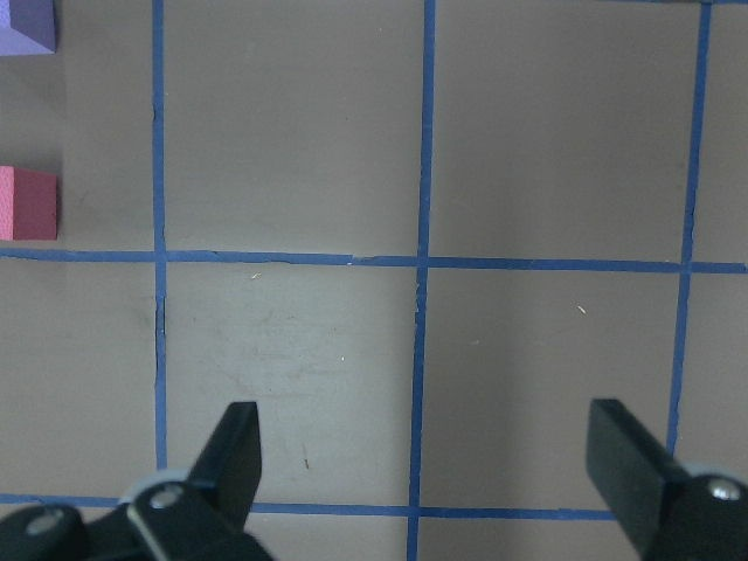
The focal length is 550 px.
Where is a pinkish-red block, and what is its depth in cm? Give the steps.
Position in the image: (29, 205)
Endpoints: (28, 170), (28, 240)
Size in pixels = 240 - 170 = 70 px
True size ≈ 5.9 cm
Depth = focal length * true size / size in pixels = 550 * 5.9 / 70 = 46.4 cm
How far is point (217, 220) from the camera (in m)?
0.50
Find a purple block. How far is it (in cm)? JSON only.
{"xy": [26, 26], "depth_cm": 44.7}
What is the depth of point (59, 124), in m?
0.49
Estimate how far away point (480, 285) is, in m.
0.50
